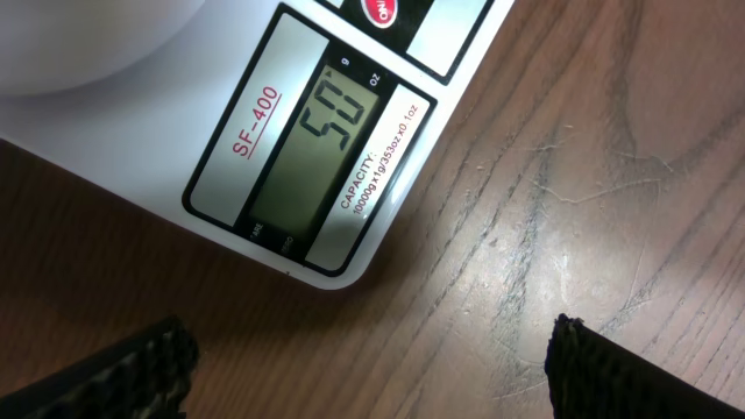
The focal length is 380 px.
> Is the scale seen at (262, 133) left or right of the robot hand?
left
> Should the hand be moved left or right to match up with the display seen at (338, 108)?
left
> Vertically, in the tool's frame, how far is it from the tool tip's line to the display seen at (338, 108)? Answer in cm.
up: 4.8 centimeters
> What's the depth of the scale seen at (262, 133) in this frame? Answer in cm.
11.8 centimeters
> In the gripper frame, how far must I translate up or down so I'm aligned with the scale seen at (262, 133)? Answer in cm.
up: 4.2 centimeters
> Question for the scene: gripper goes 10 centimeters ahead in its facing direction — is the display seen at (338, 108) still beyond it? (yes/no)
no
